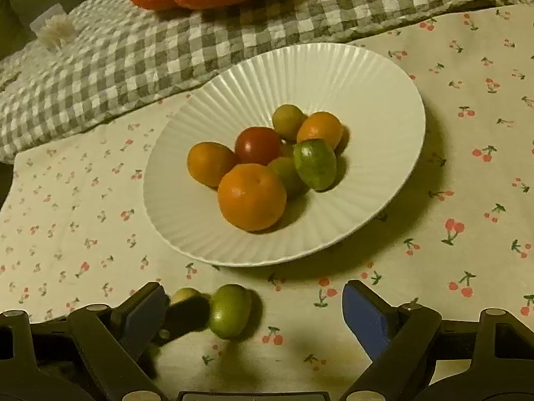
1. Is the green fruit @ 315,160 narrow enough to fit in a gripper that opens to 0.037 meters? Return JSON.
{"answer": true}
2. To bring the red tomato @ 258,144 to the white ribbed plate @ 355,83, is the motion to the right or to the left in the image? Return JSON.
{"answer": "right"}
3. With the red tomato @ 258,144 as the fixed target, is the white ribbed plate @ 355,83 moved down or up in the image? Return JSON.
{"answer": "down"}
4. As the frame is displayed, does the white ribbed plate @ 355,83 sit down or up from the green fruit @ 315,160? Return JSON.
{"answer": "up"}
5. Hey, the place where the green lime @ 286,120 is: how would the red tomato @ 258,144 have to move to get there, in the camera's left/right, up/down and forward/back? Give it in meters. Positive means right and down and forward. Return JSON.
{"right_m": 0.02, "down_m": -0.02, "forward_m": 0.01}
